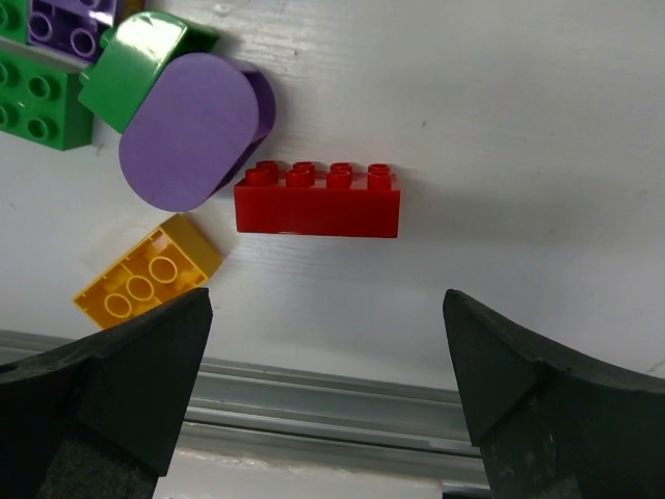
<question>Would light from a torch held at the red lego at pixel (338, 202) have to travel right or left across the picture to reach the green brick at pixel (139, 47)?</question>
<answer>left</answer>
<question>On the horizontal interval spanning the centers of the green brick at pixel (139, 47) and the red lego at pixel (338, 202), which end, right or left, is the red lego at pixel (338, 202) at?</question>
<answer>right</answer>
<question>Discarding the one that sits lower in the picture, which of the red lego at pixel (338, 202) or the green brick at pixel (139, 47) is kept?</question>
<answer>the green brick</answer>
